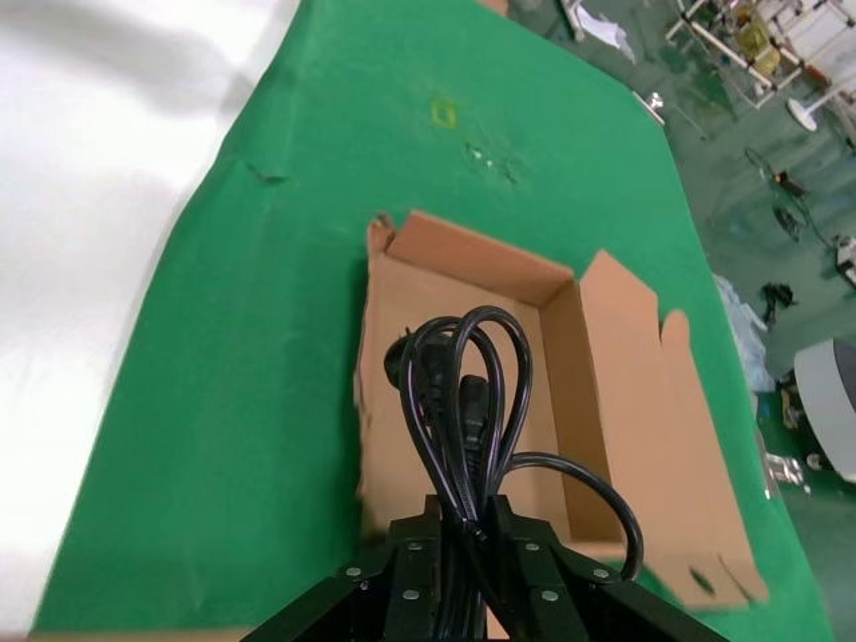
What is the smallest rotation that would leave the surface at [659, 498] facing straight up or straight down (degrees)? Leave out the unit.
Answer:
14
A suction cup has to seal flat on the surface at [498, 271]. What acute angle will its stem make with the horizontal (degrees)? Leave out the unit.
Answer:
8
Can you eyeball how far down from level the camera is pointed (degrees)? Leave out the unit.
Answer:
49
